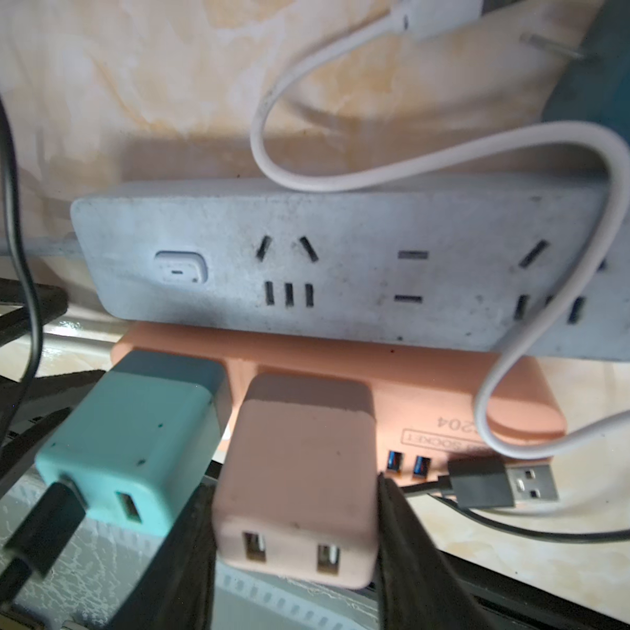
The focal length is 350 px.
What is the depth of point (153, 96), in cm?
12.1
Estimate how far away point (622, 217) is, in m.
0.082
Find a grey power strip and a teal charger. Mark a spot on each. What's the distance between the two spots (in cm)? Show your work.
Grey power strip: pixel (424, 261), depth ≈ 9.8 cm
Teal charger: pixel (134, 444), depth ≈ 9.8 cm
Gap in the image plane ≈ 9.4 cm
Depth gap = 9.8 - 9.8 = 0.0 cm
Distance = √(gap in the image plane² + depth gap²) = √(9.4² + 0.0²) = 9.4 cm
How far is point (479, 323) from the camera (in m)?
0.102
